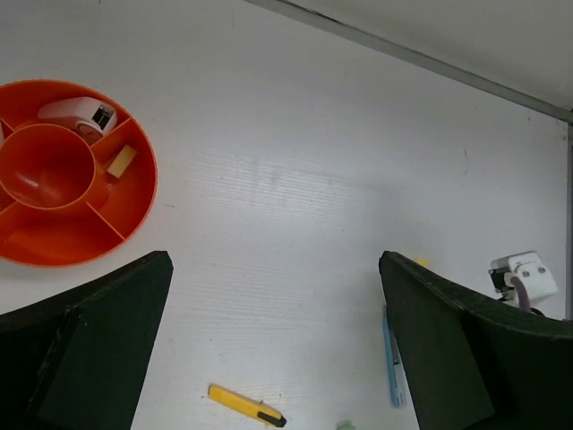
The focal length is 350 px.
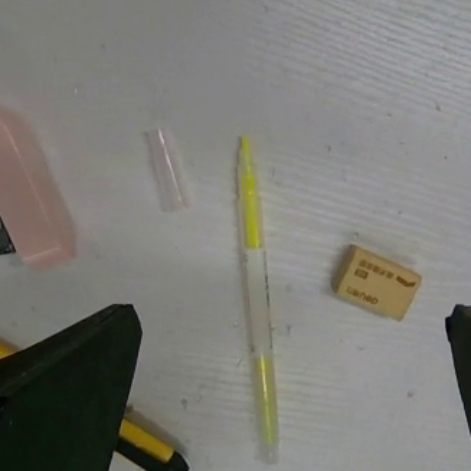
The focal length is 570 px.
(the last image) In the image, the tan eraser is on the right.
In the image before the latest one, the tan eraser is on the left.
